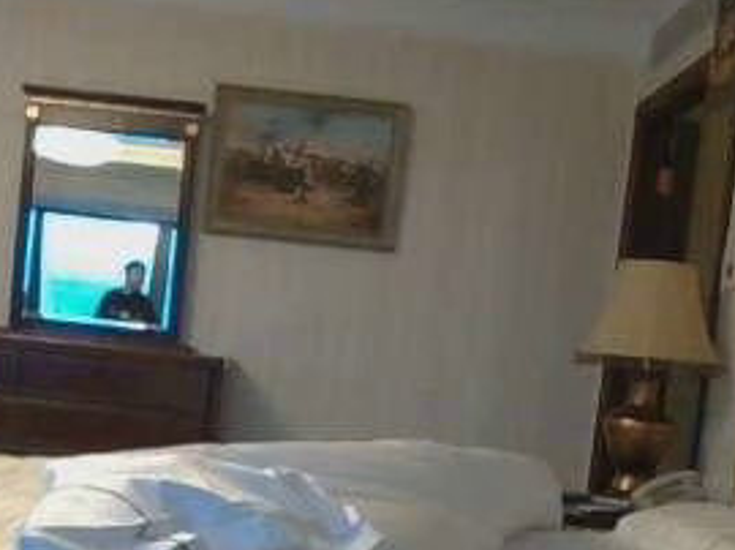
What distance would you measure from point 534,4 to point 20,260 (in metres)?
2.32

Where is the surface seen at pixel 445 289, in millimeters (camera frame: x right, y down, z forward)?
(320, 70, 4488)

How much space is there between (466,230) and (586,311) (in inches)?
23.61

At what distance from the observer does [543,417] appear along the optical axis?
14.667 feet

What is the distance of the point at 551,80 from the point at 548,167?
0.35m

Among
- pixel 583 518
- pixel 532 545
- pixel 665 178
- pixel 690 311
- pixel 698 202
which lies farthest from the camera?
pixel 665 178

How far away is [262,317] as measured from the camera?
174.57 inches

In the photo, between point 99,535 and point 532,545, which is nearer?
point 99,535

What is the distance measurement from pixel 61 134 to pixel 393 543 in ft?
11.05

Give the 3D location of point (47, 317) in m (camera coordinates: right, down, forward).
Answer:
(-1.293, 0.173, 4.353)

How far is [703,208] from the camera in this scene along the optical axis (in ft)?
11.65

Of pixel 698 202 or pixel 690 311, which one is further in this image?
pixel 698 202

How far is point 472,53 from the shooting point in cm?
456.8

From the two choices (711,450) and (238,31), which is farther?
(238,31)

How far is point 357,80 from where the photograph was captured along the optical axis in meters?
4.53

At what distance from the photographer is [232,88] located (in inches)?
176.69

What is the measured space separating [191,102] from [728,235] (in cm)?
220.3

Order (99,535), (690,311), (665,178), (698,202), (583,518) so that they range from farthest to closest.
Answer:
(665,178), (698,202), (690,311), (583,518), (99,535)

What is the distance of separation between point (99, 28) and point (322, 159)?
1.03m

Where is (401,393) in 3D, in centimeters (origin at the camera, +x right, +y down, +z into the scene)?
(14.3, 49.3, 444.3)

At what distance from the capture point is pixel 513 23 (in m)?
4.59

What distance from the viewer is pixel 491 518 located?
6.543 feet

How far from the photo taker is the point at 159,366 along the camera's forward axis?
3.93m
